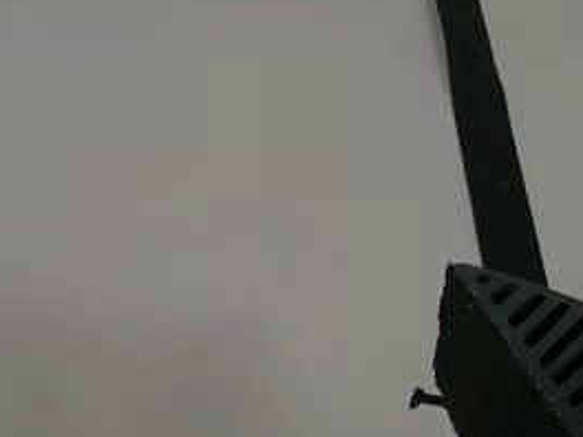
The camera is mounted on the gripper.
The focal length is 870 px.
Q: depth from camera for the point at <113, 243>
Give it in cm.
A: Looks like 34.5 centimetres.
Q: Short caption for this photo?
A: Black strip on a pale surface
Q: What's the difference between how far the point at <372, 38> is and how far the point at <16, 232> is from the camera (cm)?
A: Estimated 10.3 centimetres.
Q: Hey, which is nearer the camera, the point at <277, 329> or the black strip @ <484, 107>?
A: The point at <277, 329> is nearer.
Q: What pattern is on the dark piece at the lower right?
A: a row of slots
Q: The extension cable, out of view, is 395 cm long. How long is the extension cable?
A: The extension cable is 395 cm long.
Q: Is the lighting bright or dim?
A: Dim
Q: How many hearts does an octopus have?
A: An octopus has three hearts.
